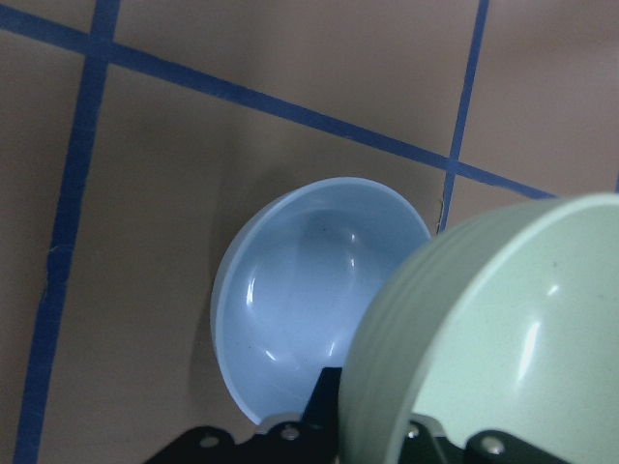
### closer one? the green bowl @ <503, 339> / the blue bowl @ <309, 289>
the green bowl

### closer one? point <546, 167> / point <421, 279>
point <421, 279>

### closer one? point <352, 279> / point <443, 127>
point <352, 279>

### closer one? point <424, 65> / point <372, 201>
point <372, 201>

